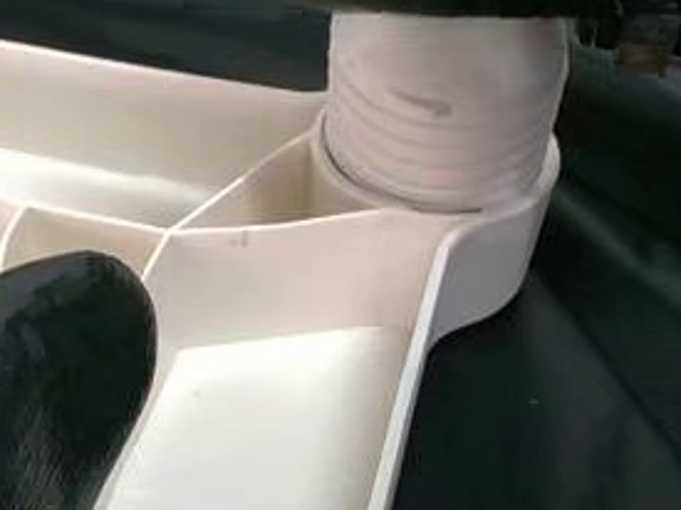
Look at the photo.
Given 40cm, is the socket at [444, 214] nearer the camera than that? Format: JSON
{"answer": true}
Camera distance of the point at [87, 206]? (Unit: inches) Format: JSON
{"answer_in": 10.0}
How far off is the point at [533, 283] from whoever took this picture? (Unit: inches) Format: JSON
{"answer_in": 10.4}
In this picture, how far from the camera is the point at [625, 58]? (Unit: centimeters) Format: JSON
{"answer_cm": 17.4}
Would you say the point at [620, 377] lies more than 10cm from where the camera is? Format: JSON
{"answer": true}
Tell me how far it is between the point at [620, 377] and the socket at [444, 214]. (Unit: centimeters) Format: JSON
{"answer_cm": 6.1}
